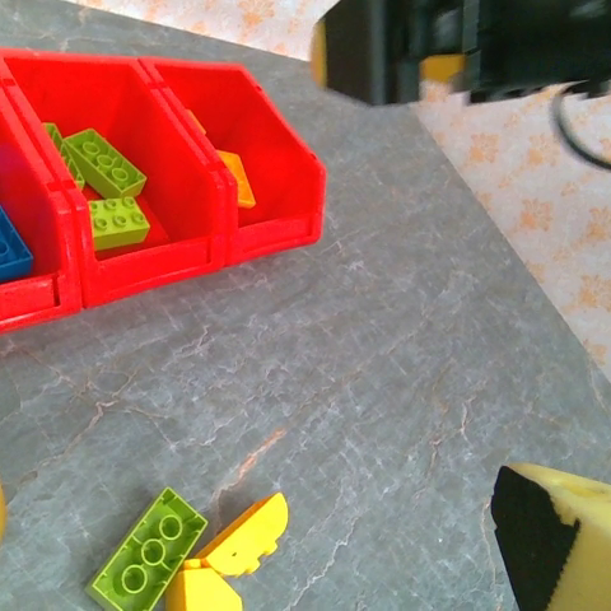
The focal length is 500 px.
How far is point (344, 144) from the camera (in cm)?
66.1
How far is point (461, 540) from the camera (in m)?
0.39
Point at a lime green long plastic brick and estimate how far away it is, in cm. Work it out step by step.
Pixel: (135, 578)
Opposite edges: (126, 540), (172, 576)
Size in the image = sqrt((172 - 126)^2 + (576 - 540)^2) = 58 px
Real size: about 3.1 cm
Distance = focal length * real size / size in the image = 500 * 3.1 / 58 = 26.7 cm
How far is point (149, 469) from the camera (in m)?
0.31
